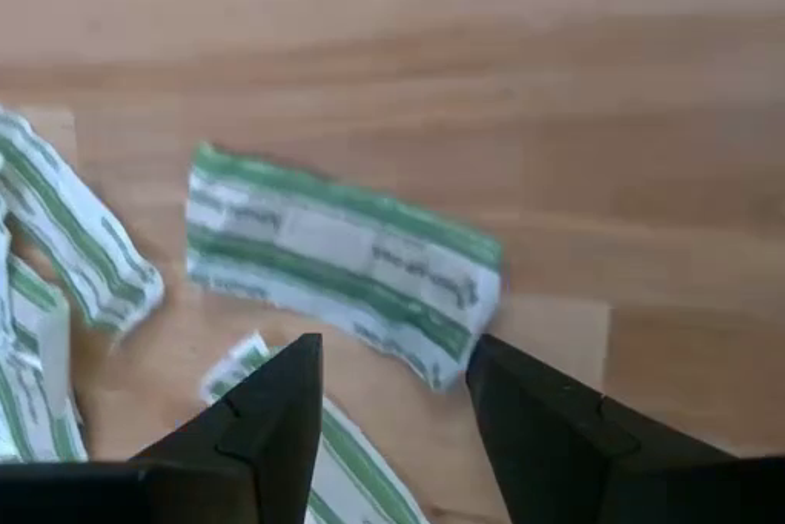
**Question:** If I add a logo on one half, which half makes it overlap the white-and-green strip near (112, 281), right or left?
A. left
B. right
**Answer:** A.

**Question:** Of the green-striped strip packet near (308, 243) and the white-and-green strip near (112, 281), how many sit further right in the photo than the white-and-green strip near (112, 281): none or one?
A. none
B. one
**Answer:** B.

